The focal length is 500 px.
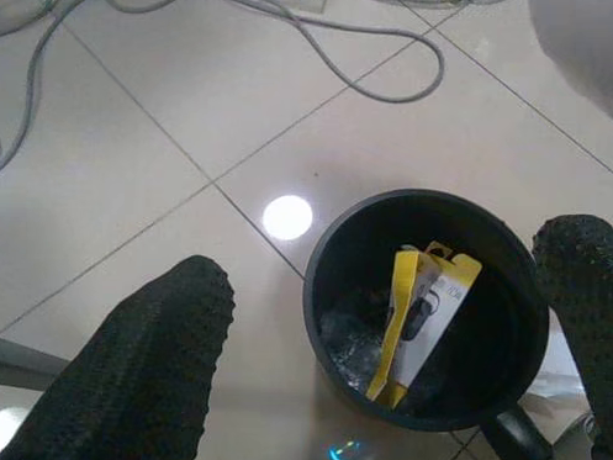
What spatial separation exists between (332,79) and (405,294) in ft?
1.624

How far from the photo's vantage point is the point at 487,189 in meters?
0.831

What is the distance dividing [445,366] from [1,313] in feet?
1.992

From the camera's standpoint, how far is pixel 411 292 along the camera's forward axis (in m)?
0.562

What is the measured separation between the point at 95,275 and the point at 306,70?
1.635 feet

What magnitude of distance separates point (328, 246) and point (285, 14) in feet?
2.036

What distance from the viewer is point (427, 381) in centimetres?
61.5

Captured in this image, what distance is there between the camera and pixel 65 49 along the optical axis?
906mm

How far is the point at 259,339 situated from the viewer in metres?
0.709

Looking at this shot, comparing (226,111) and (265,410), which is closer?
(265,410)

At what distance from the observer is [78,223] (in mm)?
776

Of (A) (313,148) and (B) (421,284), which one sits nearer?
(B) (421,284)

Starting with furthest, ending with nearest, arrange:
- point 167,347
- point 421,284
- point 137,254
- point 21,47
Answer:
point 21,47, point 137,254, point 421,284, point 167,347

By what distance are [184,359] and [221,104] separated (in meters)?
0.839

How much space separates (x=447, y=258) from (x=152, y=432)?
56.6cm

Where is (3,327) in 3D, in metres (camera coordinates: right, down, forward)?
(-0.414, 0.134, 0.711)

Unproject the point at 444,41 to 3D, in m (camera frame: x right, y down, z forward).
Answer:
(0.271, -0.369, 0.961)

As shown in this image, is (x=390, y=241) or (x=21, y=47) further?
(x=21, y=47)

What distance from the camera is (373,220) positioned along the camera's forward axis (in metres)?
0.554

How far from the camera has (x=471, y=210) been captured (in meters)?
0.532

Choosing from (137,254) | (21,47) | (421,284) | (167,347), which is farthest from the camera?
(21,47)

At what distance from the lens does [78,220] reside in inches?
30.66

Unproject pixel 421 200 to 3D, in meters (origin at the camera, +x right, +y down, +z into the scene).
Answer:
(0.125, -0.032, 0.538)
